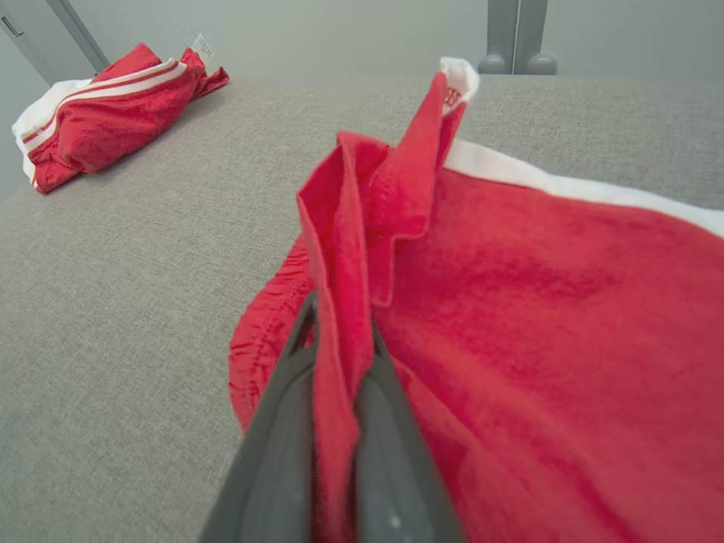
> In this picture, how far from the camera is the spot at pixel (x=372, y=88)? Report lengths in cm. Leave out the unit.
31.1
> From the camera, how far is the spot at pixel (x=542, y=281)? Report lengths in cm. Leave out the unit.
15.2
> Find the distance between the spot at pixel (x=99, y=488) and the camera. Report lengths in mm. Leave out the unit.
154
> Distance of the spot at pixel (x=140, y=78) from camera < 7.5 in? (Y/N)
N
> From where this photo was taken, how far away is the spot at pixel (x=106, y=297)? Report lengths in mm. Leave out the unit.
219
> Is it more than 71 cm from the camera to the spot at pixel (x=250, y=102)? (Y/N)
N
